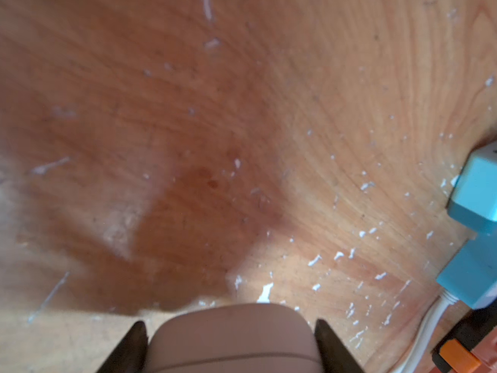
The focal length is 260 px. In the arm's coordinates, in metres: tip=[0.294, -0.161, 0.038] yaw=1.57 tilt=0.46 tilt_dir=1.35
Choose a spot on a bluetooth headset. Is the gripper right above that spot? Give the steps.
Bluetooth headset: pixel (231, 347)
Going straight down, the gripper lands at: (208, 289)
Offset right in the image ~ -0.006 m (as if seen from straight overhead; perspective puts the point's pixel right of the landing spot)
Offset up in the image ~ 0.022 m (as if seen from straight overhead; perspective puts the point's pixel below the landing spot)
Image right, in the arm's axes = (cos(yaw), sin(yaw)) = (cos(1.57), sin(1.57)) = (0.001, 1.000)
Image up, in the arm's axes = (-sin(yaw), cos(yaw)) = (-1.000, 0.001)
Move = offset right * image right + offset up * image up = -0.006 * (0.001, 1.000) + 0.022 * (-1.000, 0.001) = (-0.022, -0.006) m
Goal = tip + move = (0.294, -0.161) + (-0.022, -0.006) = (0.272, -0.167) m
Distance to move = sqrt((-0.022)**2 + (-0.006)**2) = 0.023 m
Lined up (within 0.02 m)? 0.023 >= 0.02, so no
